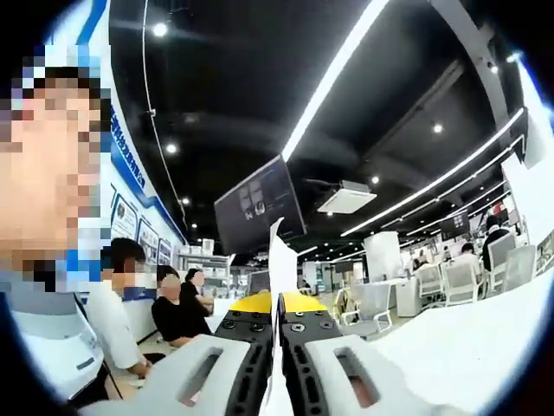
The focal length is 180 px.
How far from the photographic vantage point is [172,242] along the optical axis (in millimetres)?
3921

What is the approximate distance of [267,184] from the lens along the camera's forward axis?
812mm

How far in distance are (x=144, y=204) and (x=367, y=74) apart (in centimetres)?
344.0

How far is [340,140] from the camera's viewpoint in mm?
2420

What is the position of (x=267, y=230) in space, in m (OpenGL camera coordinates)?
(-0.046, -0.092, -0.818)

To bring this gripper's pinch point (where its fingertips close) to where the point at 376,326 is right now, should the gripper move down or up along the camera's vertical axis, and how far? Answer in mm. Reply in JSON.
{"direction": "down", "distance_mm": 1220}

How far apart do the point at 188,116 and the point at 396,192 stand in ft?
14.28

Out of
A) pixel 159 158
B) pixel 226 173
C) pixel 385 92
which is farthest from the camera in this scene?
pixel 226 173

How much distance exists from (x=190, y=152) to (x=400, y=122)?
10.347 feet

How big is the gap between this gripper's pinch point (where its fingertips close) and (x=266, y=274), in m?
0.74

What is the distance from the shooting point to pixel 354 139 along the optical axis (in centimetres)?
237.9

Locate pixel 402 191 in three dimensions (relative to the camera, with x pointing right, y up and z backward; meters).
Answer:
(2.918, 0.452, -3.528)

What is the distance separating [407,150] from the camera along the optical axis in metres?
2.40

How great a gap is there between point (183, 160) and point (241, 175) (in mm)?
1041

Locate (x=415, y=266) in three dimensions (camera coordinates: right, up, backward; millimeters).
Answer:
(3398, -1375, -3360)

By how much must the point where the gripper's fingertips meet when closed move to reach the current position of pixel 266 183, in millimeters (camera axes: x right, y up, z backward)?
(-62, 178, -690)

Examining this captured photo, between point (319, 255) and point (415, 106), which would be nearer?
point (415, 106)

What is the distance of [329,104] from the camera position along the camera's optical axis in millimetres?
1876

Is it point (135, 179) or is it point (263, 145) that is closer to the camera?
point (135, 179)

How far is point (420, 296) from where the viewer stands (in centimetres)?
229.7

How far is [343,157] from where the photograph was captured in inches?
107.79

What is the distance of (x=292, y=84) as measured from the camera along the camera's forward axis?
1678 millimetres

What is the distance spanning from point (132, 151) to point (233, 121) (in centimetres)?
137.3

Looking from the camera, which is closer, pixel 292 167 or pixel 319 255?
pixel 292 167

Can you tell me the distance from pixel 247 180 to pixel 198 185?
106.68 inches

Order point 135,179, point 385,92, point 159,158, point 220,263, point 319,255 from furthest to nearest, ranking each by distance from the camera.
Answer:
point 319,255 → point 220,263 → point 159,158 → point 135,179 → point 385,92

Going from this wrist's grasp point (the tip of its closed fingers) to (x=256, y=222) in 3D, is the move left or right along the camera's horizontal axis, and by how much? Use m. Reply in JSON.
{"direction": "left", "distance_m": 0.109}
